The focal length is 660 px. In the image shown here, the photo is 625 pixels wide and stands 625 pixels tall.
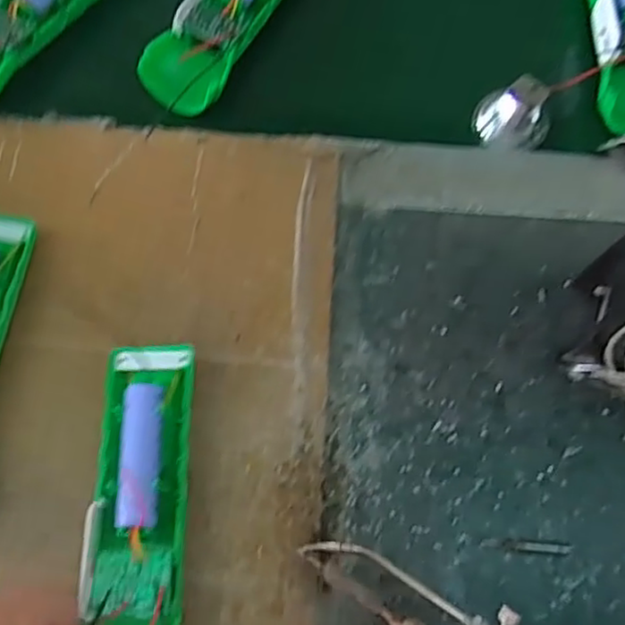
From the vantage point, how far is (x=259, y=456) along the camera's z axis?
1.065 ft

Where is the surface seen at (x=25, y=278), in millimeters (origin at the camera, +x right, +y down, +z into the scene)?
(-153, -18, 338)

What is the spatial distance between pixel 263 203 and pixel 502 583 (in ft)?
0.753

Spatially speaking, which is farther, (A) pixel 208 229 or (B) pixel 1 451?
(A) pixel 208 229

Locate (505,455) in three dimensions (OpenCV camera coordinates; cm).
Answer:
(9.7, 7.3, 34.0)

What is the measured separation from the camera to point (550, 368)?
0.352 metres

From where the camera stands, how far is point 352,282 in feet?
1.198

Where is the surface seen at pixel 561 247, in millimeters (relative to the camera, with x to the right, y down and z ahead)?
(135, -35, 376)

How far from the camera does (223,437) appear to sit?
1.070ft

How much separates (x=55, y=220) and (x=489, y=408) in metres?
0.254

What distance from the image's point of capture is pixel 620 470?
341mm

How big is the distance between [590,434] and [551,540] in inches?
2.27

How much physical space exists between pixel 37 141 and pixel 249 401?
0.196 metres

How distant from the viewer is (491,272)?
1.207 feet

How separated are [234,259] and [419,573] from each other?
18.6cm

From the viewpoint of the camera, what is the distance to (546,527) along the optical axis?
0.329 m

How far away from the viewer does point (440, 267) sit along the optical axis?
37.0 cm

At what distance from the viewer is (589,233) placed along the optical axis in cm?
37.7

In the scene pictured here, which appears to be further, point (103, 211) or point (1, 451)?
point (103, 211)

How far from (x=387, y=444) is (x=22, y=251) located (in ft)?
0.707

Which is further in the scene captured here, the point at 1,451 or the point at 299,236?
the point at 299,236
